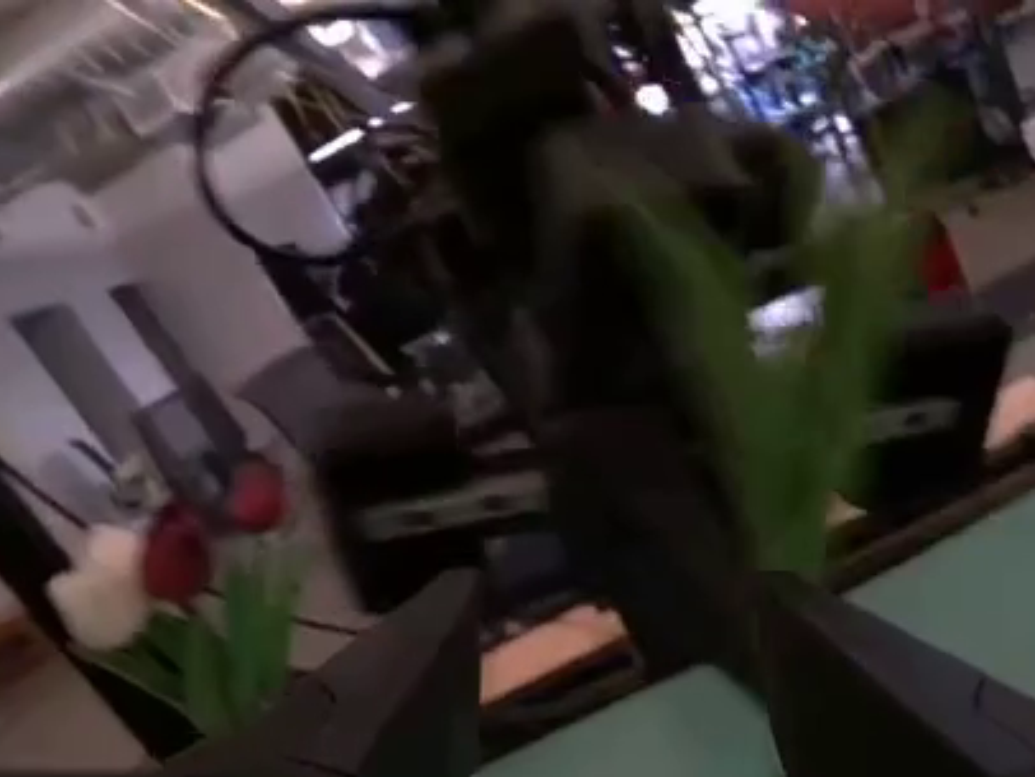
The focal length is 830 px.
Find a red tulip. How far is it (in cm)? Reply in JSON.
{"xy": [174, 543], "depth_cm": 39.3}
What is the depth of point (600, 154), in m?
0.19
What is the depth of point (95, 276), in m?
4.95
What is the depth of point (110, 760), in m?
3.25
